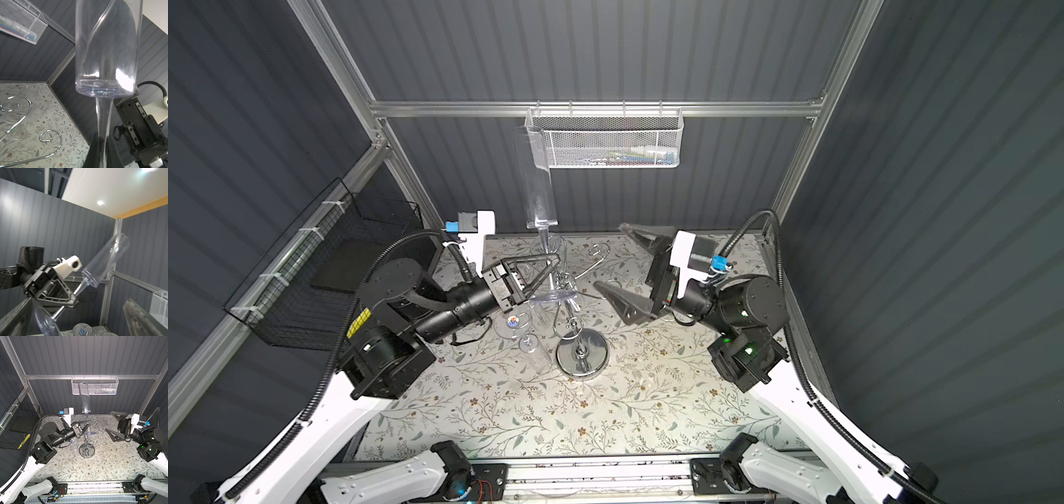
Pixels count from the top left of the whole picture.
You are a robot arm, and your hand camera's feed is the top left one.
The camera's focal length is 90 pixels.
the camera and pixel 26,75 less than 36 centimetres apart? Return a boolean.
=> false
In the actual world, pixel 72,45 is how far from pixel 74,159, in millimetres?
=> approximately 780 millimetres
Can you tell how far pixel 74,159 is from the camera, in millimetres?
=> approximately 603 millimetres
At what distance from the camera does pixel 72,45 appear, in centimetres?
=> approximately 84.1 centimetres
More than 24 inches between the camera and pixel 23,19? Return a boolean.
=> false
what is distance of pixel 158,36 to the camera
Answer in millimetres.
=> approximately 561 millimetres
